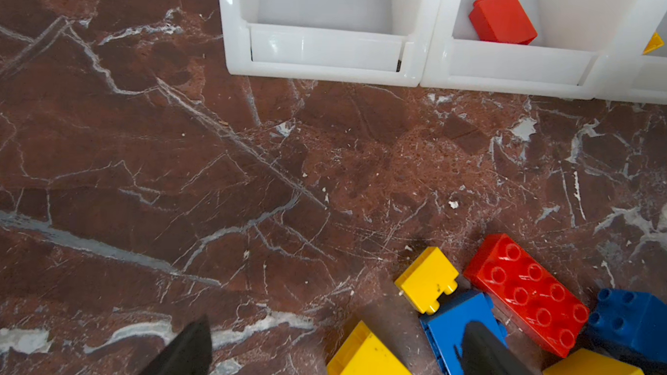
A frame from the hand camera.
(1) Is the red lego at (x=502, y=271) hovering to the left of the claw?
A) No
B) Yes
Solution: A)
(2) For a robot that picked up the blue brick at (x=633, y=320), which way would it carry it to reach the red lego at (x=502, y=271), left or right in the frame?
A) left
B) right
Solution: A)
(3) Say the robot moves its gripper 10 cm forward in the direction it's pointing. Would the fingertips end up short of where they'd be level with the blue brick at (x=633, y=320)?
A) Yes
B) No
Solution: B)
